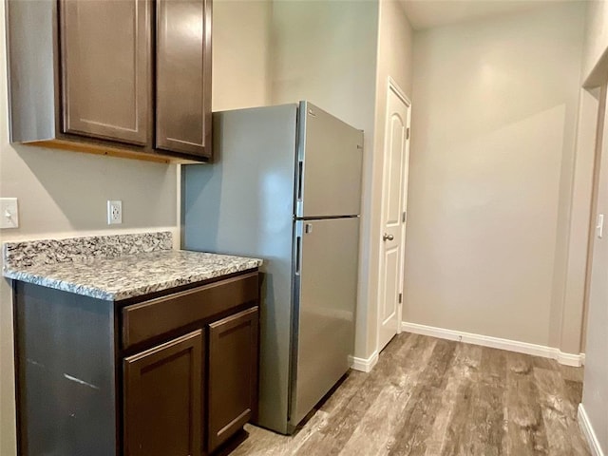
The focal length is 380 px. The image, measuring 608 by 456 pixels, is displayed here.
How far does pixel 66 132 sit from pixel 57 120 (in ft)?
0.15

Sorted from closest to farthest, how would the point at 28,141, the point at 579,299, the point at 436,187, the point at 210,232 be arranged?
the point at 28,141 → the point at 210,232 → the point at 579,299 → the point at 436,187

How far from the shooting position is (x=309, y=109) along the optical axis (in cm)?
183

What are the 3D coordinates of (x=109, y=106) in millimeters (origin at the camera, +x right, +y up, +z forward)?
(-739, 461, 1432)

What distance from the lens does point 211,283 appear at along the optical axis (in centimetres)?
157

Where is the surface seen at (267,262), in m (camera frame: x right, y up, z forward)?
(-0.19, -0.18, 1.93)

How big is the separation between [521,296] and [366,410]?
70.5 inches

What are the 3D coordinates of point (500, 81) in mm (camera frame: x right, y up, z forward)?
(1619, 1211, 3105)

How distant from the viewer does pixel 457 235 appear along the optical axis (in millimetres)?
3311

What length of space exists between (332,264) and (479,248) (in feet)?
5.52

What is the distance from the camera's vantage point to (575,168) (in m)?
2.82

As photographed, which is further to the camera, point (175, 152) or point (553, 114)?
point (553, 114)

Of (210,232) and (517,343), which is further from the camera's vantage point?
(517,343)

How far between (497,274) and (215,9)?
292cm

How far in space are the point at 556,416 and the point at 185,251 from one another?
2.33 m

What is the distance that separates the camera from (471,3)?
2.89 meters

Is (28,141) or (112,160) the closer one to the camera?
(28,141)

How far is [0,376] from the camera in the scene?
57.9 inches

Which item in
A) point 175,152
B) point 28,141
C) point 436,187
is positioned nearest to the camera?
point 28,141

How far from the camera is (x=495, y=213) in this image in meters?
3.17

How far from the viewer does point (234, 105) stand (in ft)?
8.27

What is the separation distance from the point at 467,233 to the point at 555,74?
1.39 m

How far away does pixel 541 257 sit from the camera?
3055 mm
